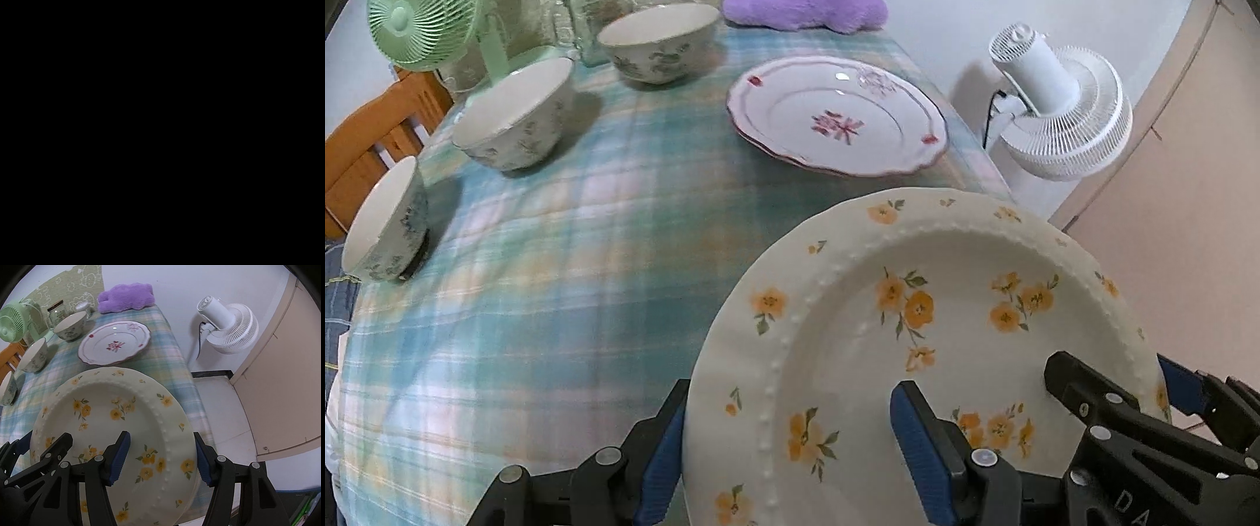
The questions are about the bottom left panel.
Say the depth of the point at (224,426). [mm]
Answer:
Approximately 947 mm.
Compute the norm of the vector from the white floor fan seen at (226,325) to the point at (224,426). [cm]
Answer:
Approximately 81.5 cm.
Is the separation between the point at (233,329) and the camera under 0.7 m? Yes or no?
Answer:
yes
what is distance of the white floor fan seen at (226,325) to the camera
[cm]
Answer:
Somewhere near 38.8 cm.
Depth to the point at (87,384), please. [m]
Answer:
Its depth is about 0.128 m.
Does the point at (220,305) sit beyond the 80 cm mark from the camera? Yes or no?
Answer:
no
